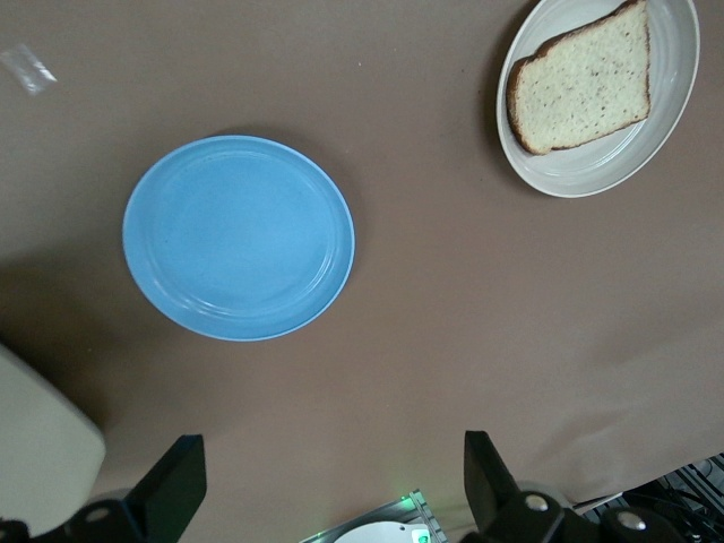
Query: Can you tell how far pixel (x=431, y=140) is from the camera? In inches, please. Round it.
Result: 16
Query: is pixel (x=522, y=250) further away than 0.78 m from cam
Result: No
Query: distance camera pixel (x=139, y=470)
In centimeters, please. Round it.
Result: 51
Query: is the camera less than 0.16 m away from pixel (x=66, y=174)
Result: No
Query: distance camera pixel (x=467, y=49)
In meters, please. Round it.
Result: 0.38
